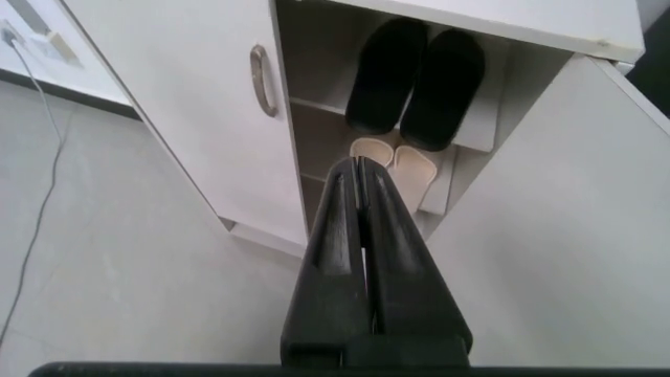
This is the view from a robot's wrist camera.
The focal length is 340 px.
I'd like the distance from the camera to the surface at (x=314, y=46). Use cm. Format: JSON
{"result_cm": 56.8}
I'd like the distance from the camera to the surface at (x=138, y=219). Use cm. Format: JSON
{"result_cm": 102.7}
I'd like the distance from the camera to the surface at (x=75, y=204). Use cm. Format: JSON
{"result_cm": 106.4}
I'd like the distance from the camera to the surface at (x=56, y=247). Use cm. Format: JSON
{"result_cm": 99.6}
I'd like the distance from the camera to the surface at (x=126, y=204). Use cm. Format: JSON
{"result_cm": 105.3}
